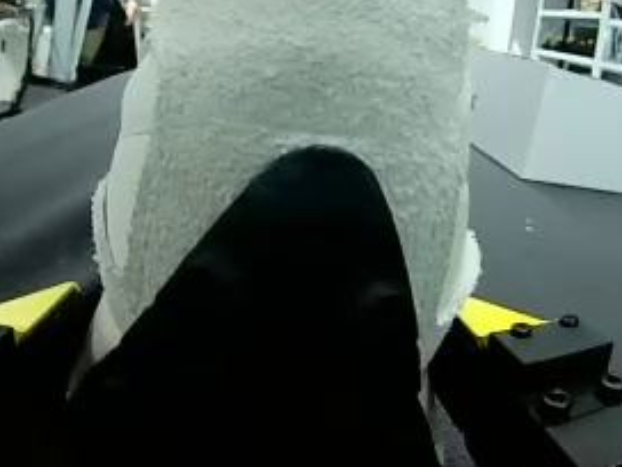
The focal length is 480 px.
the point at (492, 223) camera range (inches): 11.0
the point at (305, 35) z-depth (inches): 2.7
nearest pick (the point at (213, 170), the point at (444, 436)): point at (213, 170)
